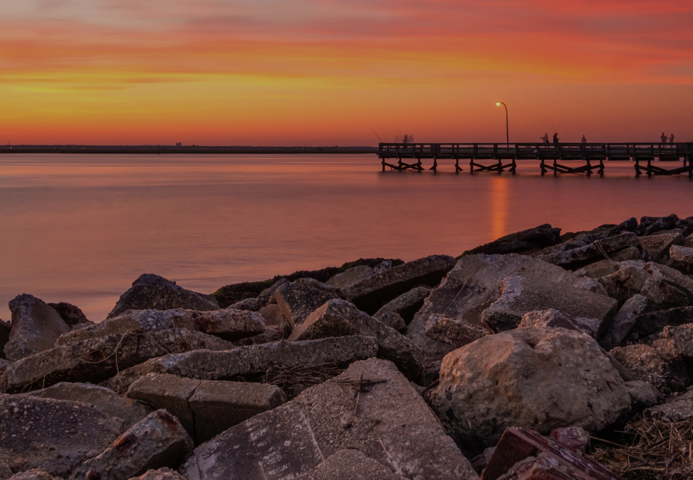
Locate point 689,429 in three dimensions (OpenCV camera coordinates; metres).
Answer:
(1.51, 0.84, 2.77)

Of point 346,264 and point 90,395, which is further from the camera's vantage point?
point 346,264

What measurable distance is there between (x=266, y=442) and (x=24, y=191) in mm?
39545

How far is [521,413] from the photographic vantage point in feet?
9.60

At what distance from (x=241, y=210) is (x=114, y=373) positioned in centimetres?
2611

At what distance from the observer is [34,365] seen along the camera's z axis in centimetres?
395

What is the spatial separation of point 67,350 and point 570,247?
6.49 m

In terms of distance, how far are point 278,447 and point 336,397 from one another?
41 cm

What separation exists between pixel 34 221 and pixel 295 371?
2402 cm

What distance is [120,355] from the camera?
13.0ft

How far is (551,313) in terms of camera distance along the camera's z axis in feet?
11.9

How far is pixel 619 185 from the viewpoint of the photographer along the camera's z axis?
37.0 m

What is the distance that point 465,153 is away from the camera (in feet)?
157

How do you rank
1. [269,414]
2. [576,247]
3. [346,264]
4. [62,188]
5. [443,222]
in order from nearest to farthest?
[269,414]
[576,247]
[346,264]
[443,222]
[62,188]

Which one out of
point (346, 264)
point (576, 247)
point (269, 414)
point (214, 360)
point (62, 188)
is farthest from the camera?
point (62, 188)

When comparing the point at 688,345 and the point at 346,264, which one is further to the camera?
the point at 346,264

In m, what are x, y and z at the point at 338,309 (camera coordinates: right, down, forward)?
(-0.05, 0.44, 4.03)

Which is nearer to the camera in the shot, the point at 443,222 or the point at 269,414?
the point at 269,414

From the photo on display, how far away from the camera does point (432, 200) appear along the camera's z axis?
31797 millimetres

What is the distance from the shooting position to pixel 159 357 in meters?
3.92

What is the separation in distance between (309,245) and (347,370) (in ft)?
52.1

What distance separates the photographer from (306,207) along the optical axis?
30.1 meters

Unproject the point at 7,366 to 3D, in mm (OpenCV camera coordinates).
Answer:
(-2215, 829, 4113)
